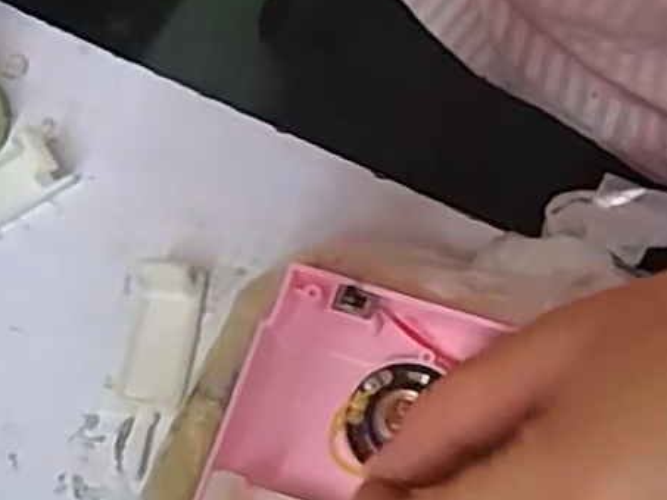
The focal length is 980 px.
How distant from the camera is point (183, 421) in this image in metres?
0.232

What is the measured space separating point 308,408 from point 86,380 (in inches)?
2.93

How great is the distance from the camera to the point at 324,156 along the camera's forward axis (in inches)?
11.72

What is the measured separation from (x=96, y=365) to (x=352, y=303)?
90 millimetres

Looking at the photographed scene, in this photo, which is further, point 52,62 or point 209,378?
point 52,62

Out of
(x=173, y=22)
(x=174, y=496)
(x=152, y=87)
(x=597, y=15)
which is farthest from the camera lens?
(x=173, y=22)

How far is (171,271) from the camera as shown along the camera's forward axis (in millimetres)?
273

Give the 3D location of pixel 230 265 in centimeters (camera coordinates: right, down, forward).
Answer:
(-3.0, 0.5, 28.9)

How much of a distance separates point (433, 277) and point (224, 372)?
0.188 ft

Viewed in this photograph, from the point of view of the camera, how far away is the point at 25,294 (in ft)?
0.965

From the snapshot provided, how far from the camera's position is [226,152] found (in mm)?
302

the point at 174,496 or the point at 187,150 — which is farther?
the point at 187,150

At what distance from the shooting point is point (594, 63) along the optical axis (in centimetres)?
30.9

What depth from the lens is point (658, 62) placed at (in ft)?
1.001

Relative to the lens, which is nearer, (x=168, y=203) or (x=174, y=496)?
(x=174, y=496)

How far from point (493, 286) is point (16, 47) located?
0.566ft

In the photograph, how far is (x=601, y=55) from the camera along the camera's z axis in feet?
0.998

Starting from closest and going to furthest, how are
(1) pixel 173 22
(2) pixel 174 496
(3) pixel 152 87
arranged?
(2) pixel 174 496, (3) pixel 152 87, (1) pixel 173 22

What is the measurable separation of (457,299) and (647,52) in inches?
4.57

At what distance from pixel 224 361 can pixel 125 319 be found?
0.197 ft

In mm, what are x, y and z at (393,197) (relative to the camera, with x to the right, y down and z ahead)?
(18, -15, 289)

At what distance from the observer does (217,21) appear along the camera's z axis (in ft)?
3.862

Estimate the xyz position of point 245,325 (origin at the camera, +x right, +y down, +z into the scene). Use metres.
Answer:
(-0.021, 0.019, 0.242)
